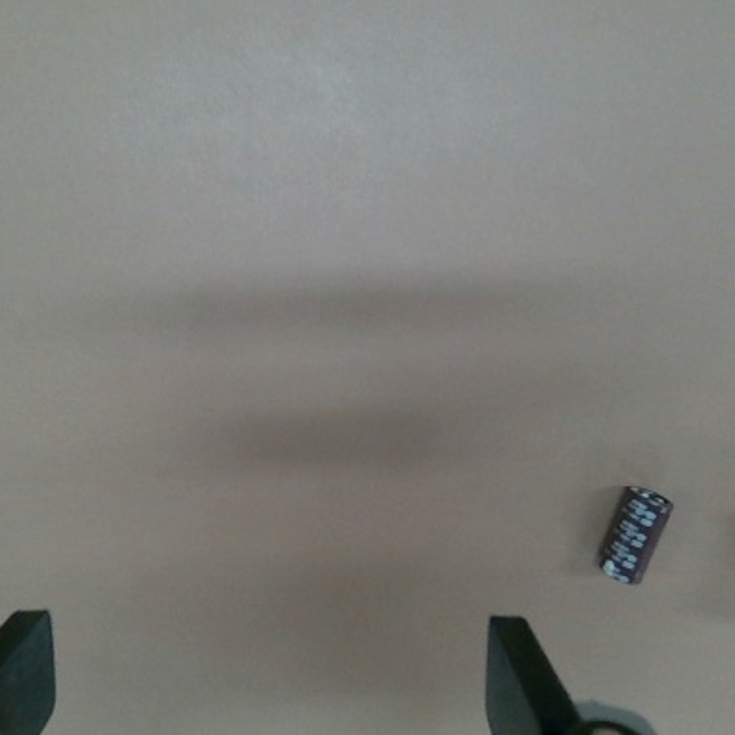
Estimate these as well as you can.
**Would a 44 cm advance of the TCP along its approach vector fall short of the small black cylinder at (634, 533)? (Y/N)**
N

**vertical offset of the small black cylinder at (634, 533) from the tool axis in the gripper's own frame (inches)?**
4 in down

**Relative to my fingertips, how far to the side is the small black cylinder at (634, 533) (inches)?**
9 in to the right

